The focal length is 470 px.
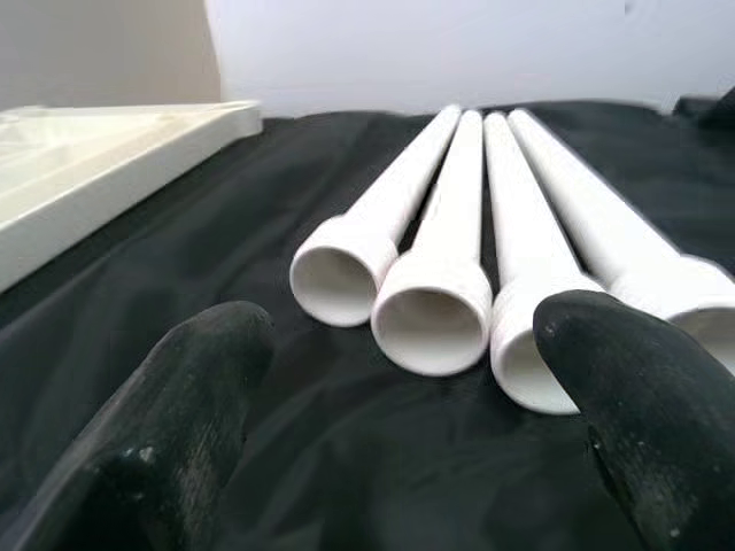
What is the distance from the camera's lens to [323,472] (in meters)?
0.15

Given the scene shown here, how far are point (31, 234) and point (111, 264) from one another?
83 millimetres

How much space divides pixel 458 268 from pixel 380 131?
1.170 feet

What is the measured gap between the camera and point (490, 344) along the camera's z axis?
0.567ft

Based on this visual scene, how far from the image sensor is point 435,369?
185 mm

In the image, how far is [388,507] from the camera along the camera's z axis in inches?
5.40

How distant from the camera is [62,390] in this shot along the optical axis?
181 millimetres

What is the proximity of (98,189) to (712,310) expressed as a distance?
0.38m

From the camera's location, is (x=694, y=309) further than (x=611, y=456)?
Yes

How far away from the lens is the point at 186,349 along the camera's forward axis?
0.236 ft

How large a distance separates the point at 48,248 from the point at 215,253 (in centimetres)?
12.6

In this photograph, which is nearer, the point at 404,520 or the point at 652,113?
the point at 404,520

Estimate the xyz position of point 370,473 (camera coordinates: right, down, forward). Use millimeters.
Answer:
(1, 65, 148)

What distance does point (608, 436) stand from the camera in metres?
0.07

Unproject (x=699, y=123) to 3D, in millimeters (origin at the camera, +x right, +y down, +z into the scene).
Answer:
(332, -148, 465)

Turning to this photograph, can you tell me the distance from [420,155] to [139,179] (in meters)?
0.24

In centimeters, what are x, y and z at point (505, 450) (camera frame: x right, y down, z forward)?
(4.5, 5.9, 15.2)

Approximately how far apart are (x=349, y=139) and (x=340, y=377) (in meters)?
0.34

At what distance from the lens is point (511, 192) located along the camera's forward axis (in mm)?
282

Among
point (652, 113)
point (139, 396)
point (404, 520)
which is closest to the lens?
point (139, 396)

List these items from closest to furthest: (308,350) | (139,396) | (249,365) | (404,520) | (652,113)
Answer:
(139,396), (249,365), (404,520), (308,350), (652,113)

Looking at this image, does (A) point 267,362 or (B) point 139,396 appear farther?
(A) point 267,362

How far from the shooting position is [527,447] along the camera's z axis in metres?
0.15
